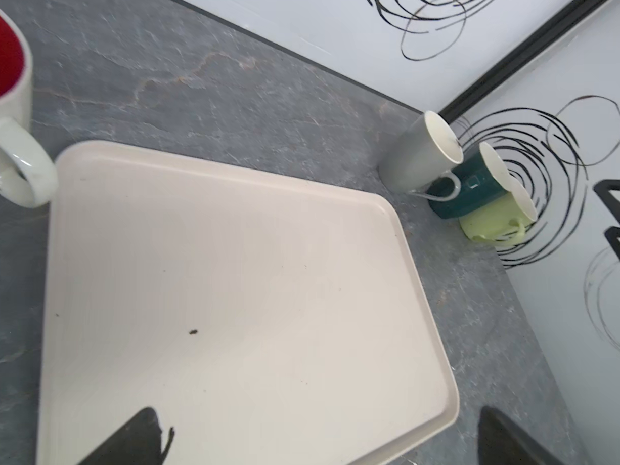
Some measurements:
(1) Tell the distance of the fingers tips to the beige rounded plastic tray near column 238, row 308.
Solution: 20.2 cm
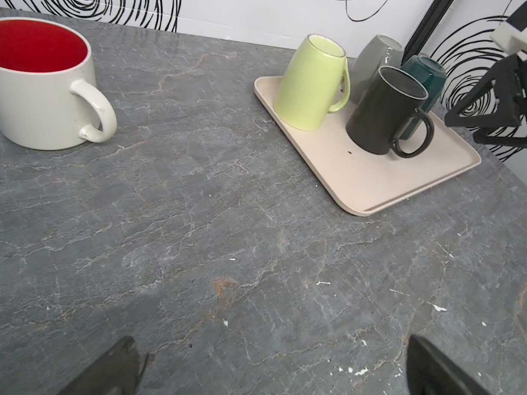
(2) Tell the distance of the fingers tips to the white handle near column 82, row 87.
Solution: 25.6 cm
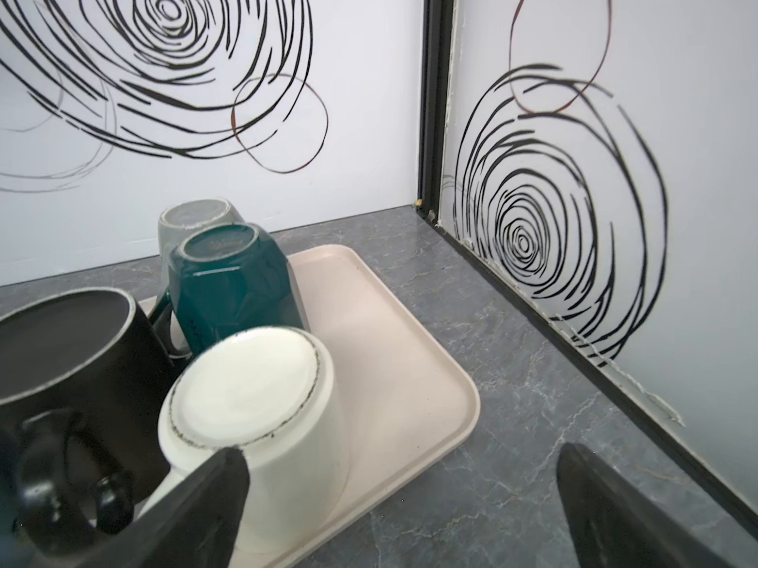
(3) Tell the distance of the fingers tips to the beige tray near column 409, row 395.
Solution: 15.7 cm
